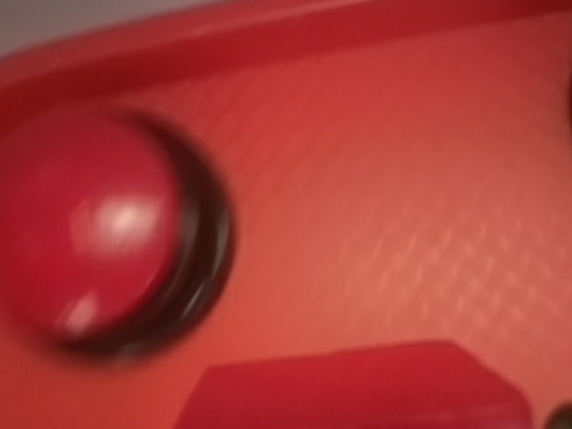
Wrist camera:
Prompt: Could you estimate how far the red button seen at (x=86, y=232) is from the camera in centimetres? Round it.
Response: ~20 centimetres.

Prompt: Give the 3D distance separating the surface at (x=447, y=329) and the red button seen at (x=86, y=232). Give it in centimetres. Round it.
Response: ~12 centimetres.

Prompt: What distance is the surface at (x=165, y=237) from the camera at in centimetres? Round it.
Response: ~20 centimetres.

